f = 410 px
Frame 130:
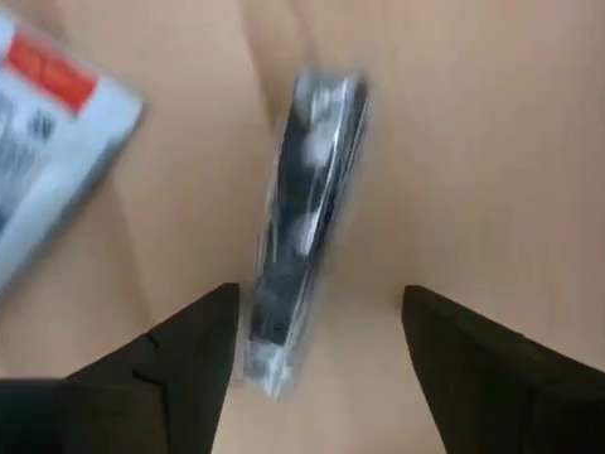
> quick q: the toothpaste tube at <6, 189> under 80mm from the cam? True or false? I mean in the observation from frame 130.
False
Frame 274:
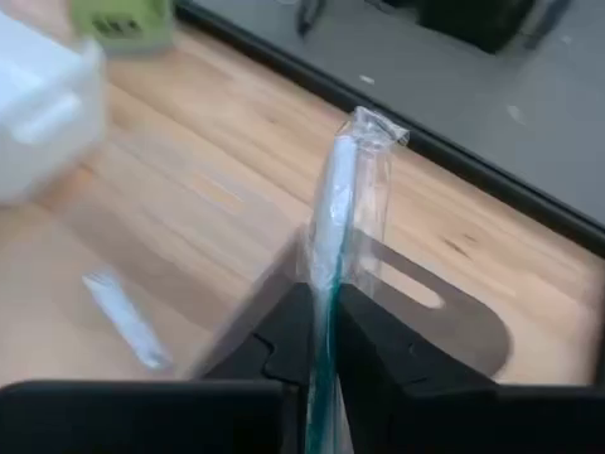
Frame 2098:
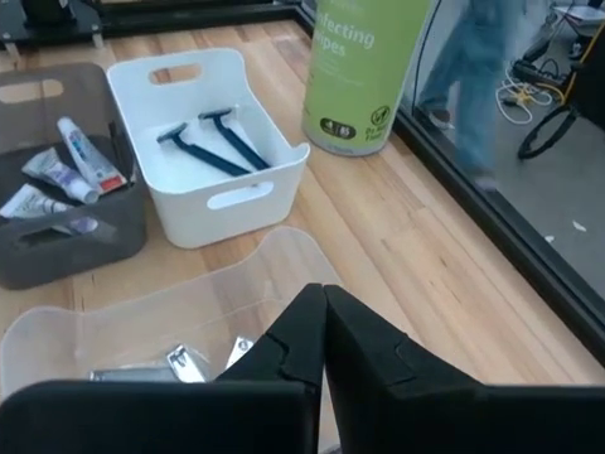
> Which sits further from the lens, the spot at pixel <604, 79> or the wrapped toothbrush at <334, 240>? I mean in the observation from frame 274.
The spot at pixel <604, 79>
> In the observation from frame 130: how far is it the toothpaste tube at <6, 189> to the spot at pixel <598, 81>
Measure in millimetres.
154mm
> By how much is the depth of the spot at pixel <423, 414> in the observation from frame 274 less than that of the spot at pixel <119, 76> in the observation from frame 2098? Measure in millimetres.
346mm
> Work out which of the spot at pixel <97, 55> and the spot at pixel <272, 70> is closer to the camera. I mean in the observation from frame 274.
The spot at pixel <97, 55>
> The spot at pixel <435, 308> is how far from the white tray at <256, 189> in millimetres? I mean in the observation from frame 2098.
186mm
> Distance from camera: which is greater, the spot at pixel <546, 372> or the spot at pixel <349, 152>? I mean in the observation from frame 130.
The spot at pixel <349, 152>
